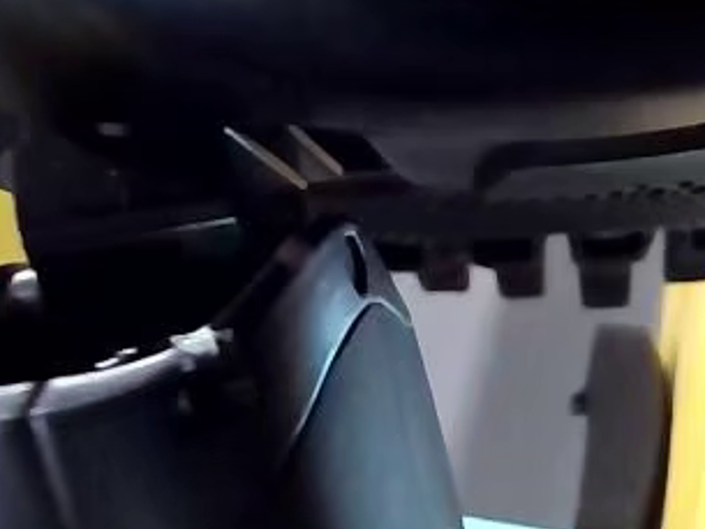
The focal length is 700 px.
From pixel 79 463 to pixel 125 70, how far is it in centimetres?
3.1

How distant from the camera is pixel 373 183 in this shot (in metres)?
0.087

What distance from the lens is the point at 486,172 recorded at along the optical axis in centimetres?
6.9

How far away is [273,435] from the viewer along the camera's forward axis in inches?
2.37

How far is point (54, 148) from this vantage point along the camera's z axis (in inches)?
2.84

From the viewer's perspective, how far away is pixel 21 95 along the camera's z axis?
67 mm

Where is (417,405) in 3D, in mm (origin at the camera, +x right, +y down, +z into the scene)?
(8, 18, 89)

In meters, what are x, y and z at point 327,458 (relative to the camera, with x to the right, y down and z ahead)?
(-0.002, 0.018, 0.065)

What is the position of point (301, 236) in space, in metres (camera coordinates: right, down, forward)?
(-0.005, -0.003, 0.073)

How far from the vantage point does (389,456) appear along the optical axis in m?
0.077

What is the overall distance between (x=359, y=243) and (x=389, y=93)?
27 mm

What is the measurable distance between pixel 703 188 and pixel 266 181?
4.6 centimetres

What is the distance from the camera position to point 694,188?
72mm

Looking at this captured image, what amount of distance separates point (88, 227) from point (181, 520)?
0.092 ft

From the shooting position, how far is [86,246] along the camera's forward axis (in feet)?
0.230

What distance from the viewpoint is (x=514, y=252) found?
4.07 inches
